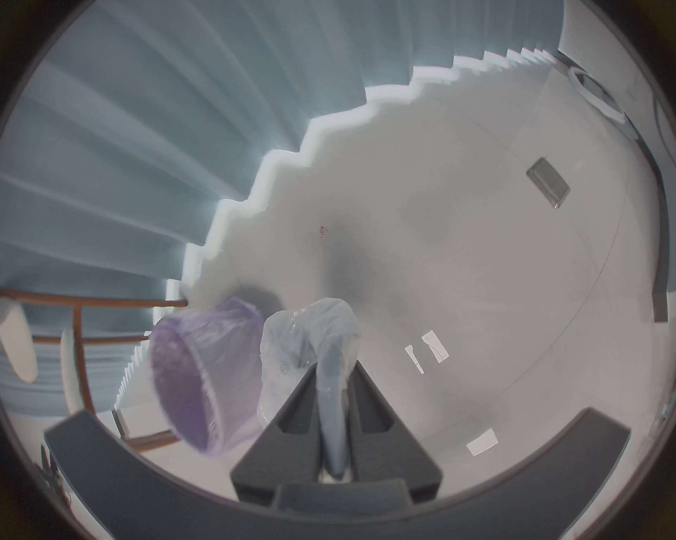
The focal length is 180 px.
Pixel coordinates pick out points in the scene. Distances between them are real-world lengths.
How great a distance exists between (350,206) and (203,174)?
0.363 m

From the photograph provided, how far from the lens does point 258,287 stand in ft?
1.487

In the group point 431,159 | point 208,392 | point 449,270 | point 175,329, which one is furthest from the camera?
point 431,159

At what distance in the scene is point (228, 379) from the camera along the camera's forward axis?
18.9cm

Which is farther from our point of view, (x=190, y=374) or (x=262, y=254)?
(x=262, y=254)

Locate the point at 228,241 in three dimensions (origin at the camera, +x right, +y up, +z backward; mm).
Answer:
(-344, 91, -520)

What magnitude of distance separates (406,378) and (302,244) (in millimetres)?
371

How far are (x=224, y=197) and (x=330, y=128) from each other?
38.7 centimetres

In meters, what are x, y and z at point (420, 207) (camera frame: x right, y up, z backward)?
(0.178, 0.135, -0.360)

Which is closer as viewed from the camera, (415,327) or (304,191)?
(415,327)

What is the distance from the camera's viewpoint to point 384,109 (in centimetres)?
42.9

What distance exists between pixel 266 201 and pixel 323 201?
18.8cm

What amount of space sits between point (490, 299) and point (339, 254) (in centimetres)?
32.7

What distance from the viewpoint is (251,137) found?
406mm

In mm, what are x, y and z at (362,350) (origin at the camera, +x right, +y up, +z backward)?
(51, -163, -350)

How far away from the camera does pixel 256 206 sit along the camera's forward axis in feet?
1.655

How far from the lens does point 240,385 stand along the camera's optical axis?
0.200m

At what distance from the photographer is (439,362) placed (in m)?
0.299

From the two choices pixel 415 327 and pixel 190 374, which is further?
pixel 415 327

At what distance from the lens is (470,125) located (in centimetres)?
34.5

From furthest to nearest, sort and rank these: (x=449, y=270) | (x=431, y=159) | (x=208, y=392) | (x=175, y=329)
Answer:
(x=431, y=159) → (x=449, y=270) → (x=175, y=329) → (x=208, y=392)

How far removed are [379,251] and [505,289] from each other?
0.896 feet

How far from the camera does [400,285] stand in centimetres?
34.8
